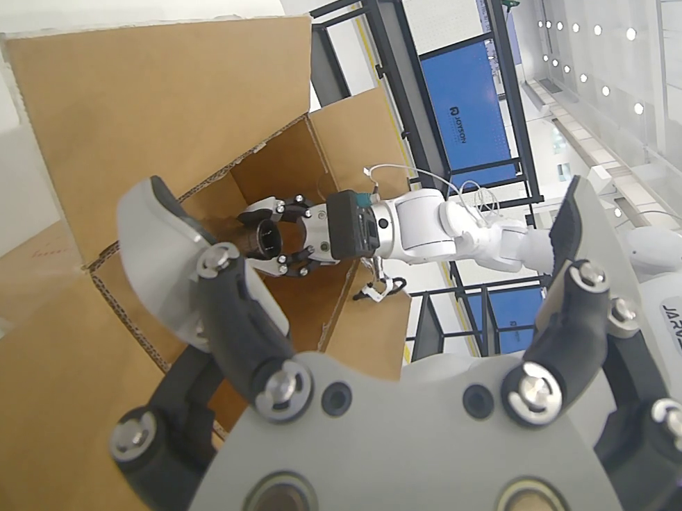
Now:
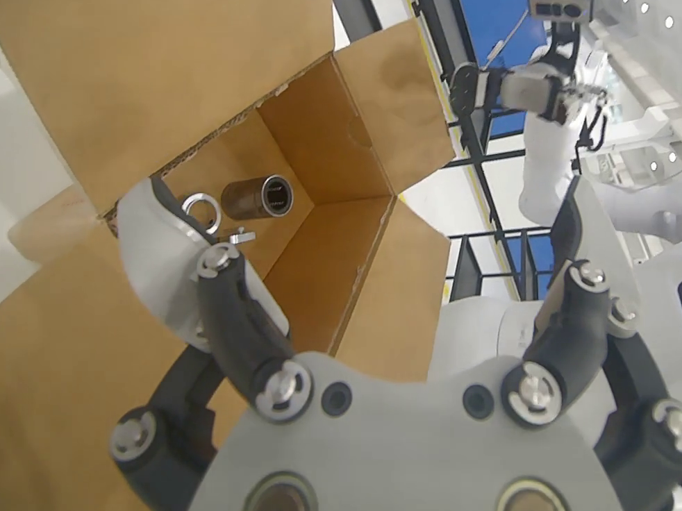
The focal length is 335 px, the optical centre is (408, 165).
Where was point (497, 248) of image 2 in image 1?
[458, 306]
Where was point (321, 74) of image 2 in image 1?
[296, 134]
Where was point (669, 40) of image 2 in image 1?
[606, 106]
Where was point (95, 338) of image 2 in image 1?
[75, 387]
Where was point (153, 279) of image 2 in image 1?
on the gripper
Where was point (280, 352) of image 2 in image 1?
on the gripper
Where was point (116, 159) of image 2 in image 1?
[108, 211]
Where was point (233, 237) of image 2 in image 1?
hidden
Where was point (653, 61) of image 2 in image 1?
[594, 124]
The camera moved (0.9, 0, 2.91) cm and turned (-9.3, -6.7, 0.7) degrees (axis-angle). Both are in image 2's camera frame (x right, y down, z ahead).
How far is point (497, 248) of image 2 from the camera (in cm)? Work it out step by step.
Match in image 1: (458, 306)
Lens distortion: small
Corrected for the turn = (458, 306) rotated by (9.3, 6.7, -0.7) degrees = (497, 247)
Parallax in y = 247 - 248 = -1 px, too small to triangulate
Depth by eye ≈ 385.0 cm
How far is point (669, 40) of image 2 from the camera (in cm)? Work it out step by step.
Match in image 1: (606, 106)
Lens distortion: too large to triangulate
Depth by eye ≈ 494.9 cm
